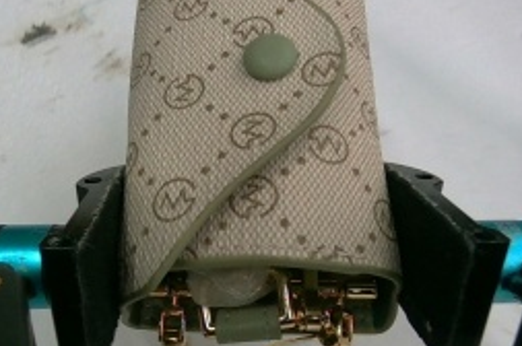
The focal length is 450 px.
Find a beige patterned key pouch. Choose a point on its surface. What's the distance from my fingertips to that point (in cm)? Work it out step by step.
Where the fingertips would meet: pixel (253, 248), depth: about 11.2 cm
Beige patterned key pouch: pixel (256, 176), depth: about 8.9 cm
Forward = object depth - fingertip depth = 8.9 - 11.2 = -2.3 cm
Right of the fingertips: about -0.1 cm
Down from the fingertips: about -1.6 cm
Total distance = sqrt(forward^2 + right^2 + down^2) = sqrt((-2.3)^2 + (-0.1)^2 + (-1.6)^2) = 2.8 cm
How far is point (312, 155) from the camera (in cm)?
9.0
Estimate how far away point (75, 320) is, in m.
0.076
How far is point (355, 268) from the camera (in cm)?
8.6
